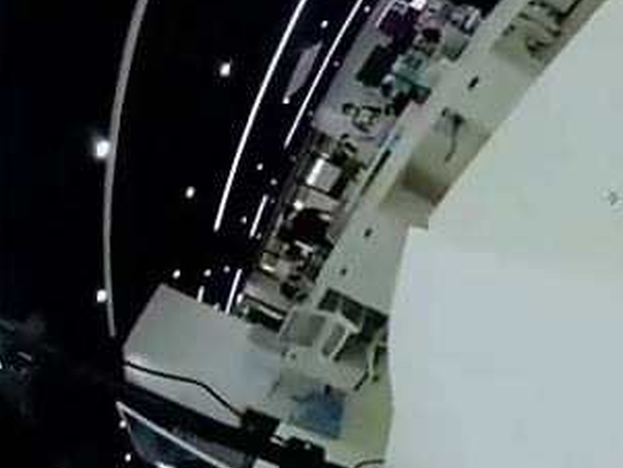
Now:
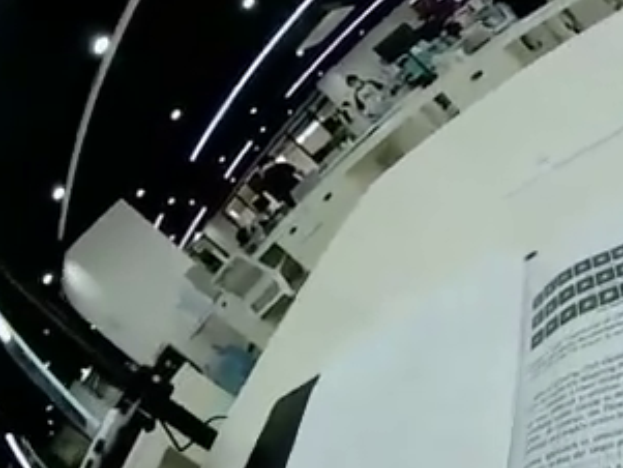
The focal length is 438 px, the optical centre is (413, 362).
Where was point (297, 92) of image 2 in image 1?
[294, 138]
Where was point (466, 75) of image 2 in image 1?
[462, 84]
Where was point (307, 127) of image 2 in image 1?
[313, 167]
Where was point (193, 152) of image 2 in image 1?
[215, 221]
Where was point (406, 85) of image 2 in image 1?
[399, 102]
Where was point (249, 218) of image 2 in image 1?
[285, 268]
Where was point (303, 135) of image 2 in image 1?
[312, 176]
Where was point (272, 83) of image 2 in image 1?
[269, 136]
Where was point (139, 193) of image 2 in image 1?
[176, 274]
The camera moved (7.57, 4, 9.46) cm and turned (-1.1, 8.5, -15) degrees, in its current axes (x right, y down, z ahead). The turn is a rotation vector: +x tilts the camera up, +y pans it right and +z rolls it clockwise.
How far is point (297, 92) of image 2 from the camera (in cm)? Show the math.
Match in image 1: (294, 138)
Lens distortion: too large to triangulate
Depth ~ 514.7 cm
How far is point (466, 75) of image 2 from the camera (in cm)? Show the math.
Match in image 1: (462, 84)
Lens distortion: too large to triangulate
Depth ~ 181.5 cm
